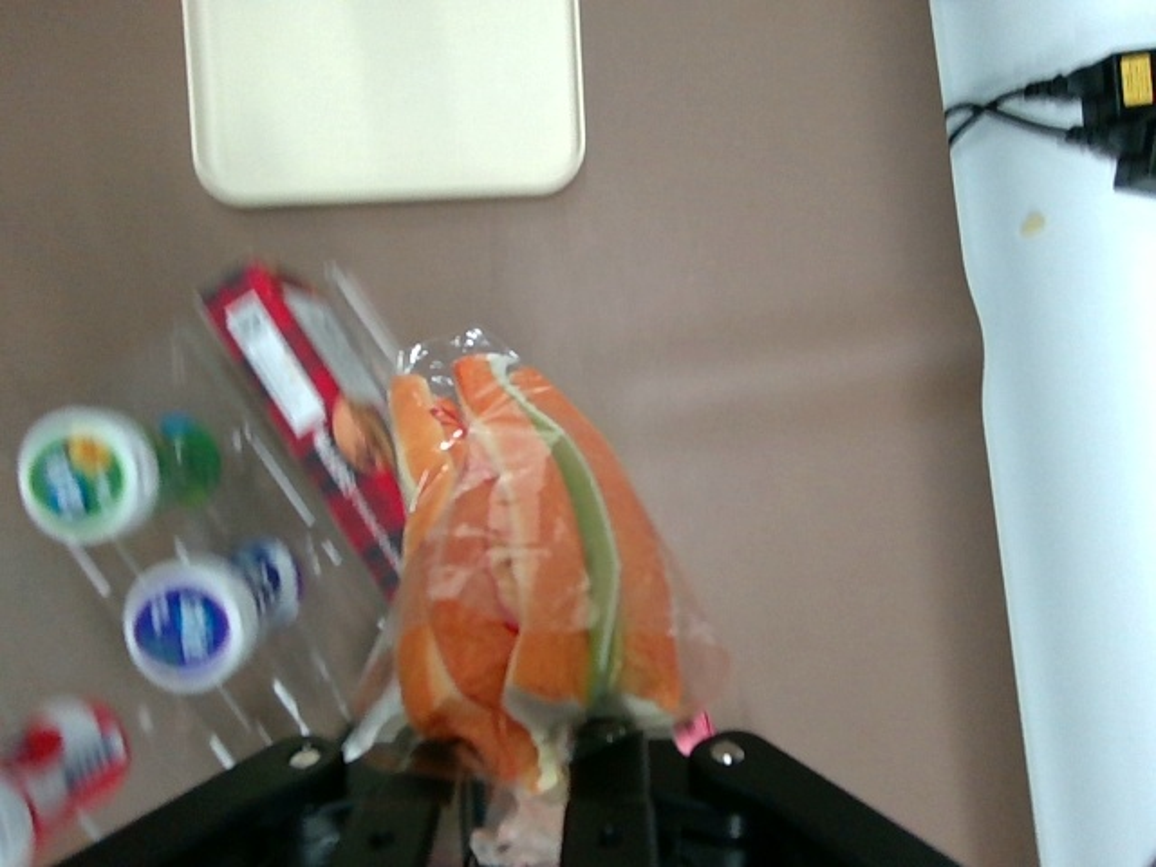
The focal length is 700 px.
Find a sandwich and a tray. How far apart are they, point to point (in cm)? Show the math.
Sandwich: at (522, 578), depth ≈ 11.7 cm
Tray: at (382, 94), depth ≈ 47.9 cm
Gap across the image ≈ 29.1 cm
Depth gap = 47.9 − 11.7 = 36.2 cm
Distance = √(gap across the image² + depth gap²) = √(29.1² + 36.2²) = 46.4 cm
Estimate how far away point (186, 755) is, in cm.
49.2
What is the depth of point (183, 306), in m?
0.480
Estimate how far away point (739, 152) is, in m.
0.494
